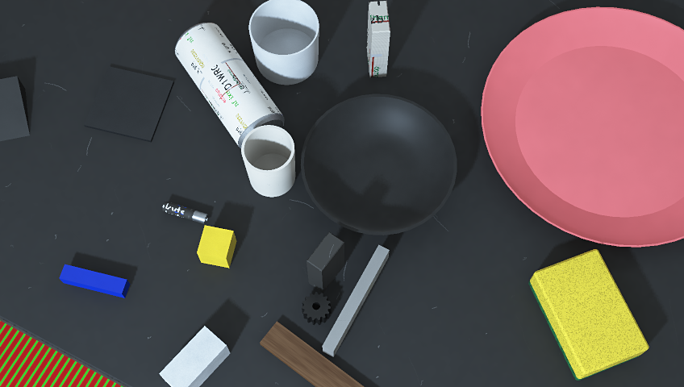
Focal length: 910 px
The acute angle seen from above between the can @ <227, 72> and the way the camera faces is 34°.
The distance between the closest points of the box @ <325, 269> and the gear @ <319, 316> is 0.005 m.
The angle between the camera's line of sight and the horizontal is 67°.
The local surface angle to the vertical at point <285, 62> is 2°.
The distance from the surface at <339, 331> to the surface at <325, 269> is 0.060 m.
